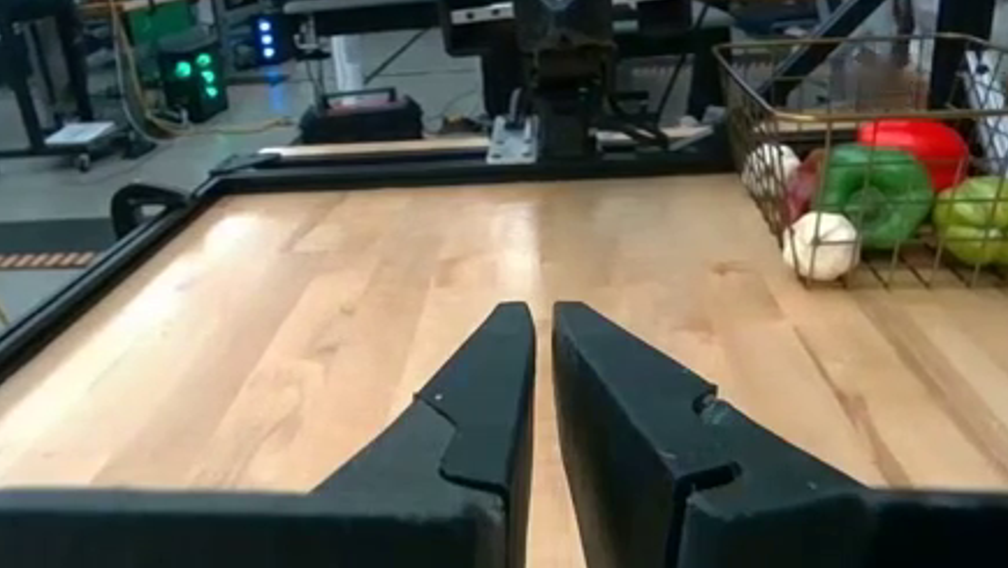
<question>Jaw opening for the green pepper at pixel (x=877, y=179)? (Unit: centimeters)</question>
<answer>~7.3 centimetres.</answer>
